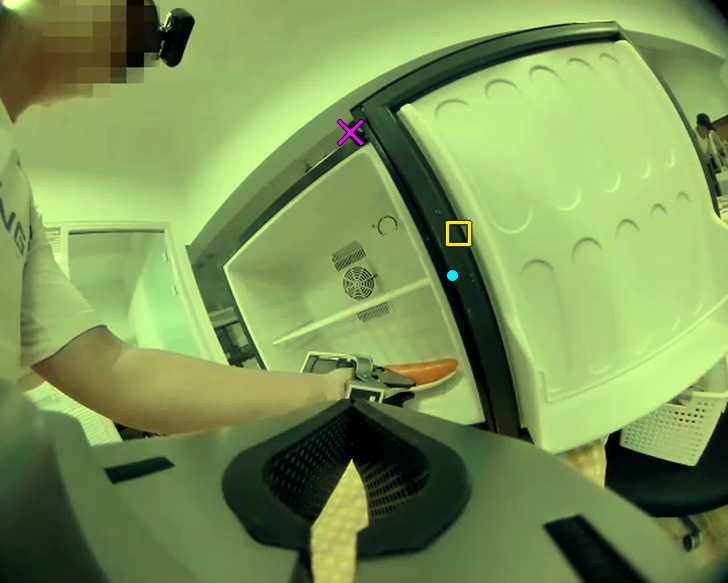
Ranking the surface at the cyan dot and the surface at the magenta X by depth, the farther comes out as the surface at the magenta X.
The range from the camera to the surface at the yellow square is 16.6 centimeters.
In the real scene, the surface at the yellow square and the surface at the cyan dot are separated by 3.6 centimeters, point to point.
